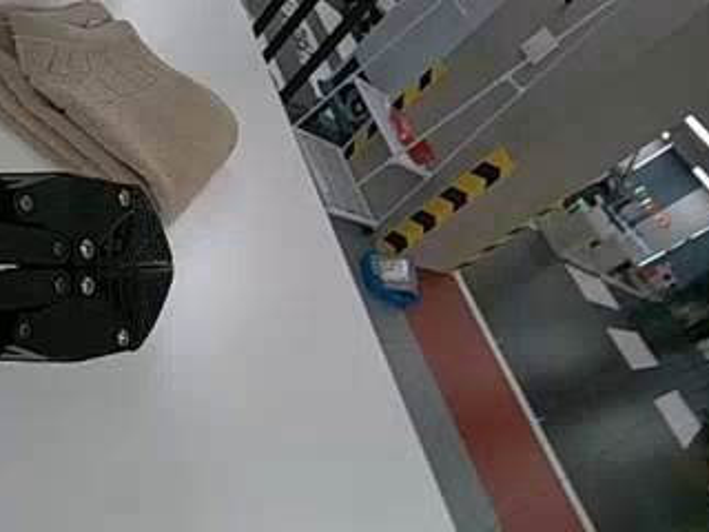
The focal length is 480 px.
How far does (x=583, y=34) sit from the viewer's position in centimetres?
202.0

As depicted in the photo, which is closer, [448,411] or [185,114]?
[185,114]

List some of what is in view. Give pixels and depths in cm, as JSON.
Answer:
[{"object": "towel", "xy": [131, 105], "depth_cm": 40.2}]

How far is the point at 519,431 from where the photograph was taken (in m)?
2.669

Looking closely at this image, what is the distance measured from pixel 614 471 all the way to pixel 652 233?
26.586ft

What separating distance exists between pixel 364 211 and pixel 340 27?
0.900 m

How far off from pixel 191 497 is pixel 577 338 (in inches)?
199.80

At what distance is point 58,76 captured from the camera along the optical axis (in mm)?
361

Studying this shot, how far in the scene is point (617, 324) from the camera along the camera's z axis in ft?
22.648

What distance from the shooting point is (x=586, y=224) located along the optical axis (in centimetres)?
689.6

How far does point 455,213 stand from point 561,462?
164.7cm

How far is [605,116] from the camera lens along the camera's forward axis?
215.2cm

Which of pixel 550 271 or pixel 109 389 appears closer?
pixel 109 389

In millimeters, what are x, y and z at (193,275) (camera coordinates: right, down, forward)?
(-138, 9, 406)

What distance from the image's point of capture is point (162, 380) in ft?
1.084

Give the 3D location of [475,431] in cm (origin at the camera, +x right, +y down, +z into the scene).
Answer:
(57.1, 78.6, 231.3)

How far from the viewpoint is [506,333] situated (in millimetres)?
3396

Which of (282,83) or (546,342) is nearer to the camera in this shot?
(282,83)
